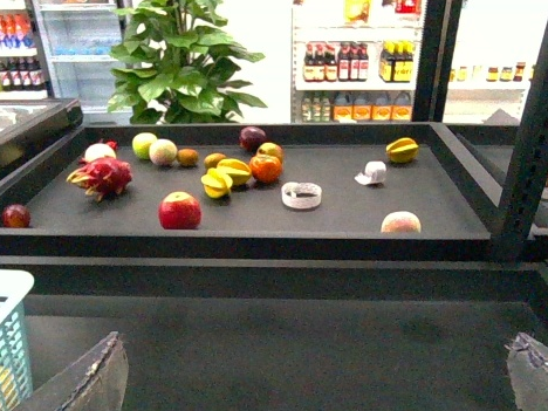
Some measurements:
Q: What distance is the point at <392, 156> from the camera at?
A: Around 135 centimeters
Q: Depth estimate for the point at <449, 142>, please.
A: Around 134 centimeters
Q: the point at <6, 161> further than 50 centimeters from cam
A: Yes
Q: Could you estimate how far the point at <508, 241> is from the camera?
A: Around 82 centimeters
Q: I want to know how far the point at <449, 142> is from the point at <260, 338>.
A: Around 89 centimeters
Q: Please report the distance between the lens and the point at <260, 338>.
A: Around 73 centimeters
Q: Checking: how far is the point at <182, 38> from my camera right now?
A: Around 217 centimeters
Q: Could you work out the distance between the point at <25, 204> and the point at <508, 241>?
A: Around 111 centimeters
